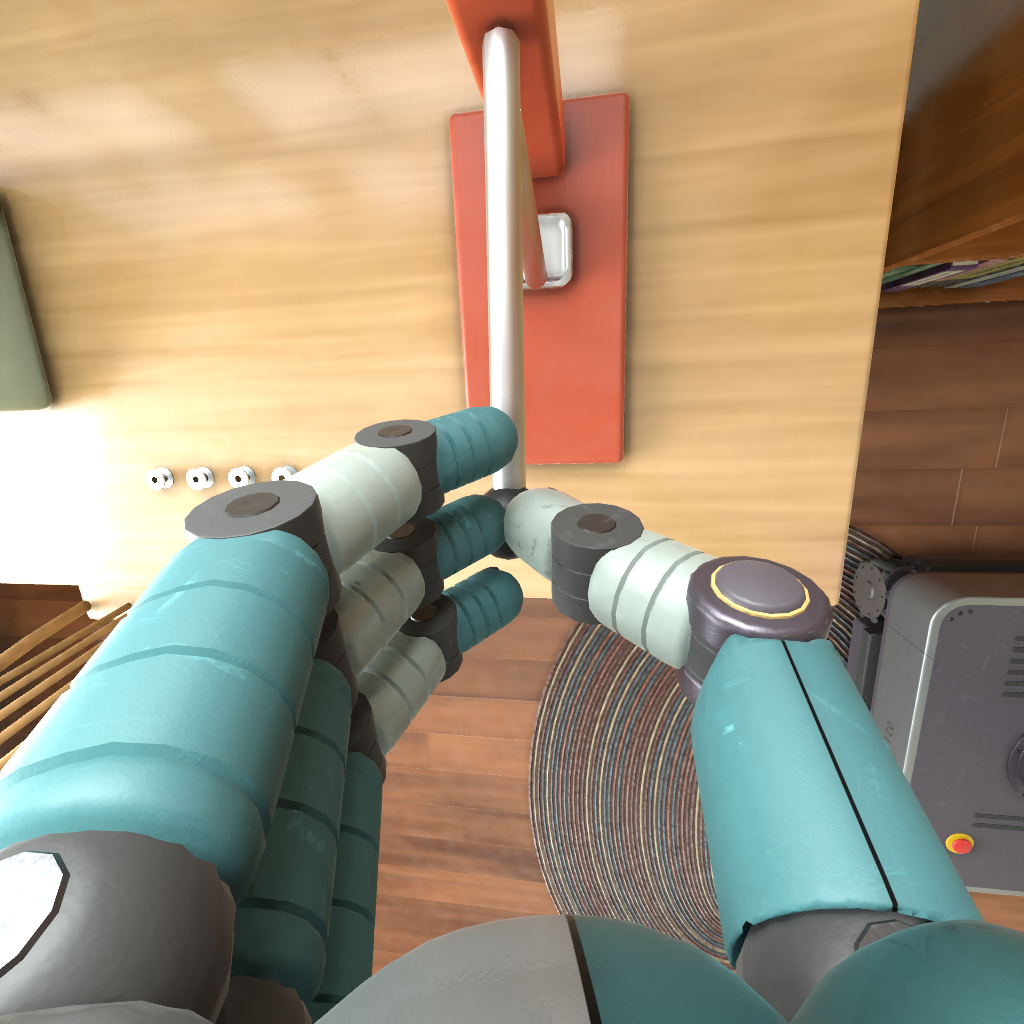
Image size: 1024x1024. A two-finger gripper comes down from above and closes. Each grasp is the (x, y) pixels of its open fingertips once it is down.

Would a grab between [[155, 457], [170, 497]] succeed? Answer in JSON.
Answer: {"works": true}

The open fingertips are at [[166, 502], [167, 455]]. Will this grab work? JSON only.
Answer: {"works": true}

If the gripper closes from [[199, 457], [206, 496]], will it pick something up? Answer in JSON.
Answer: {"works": true}

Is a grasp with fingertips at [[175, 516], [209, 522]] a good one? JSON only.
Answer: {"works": false, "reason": "misses"}

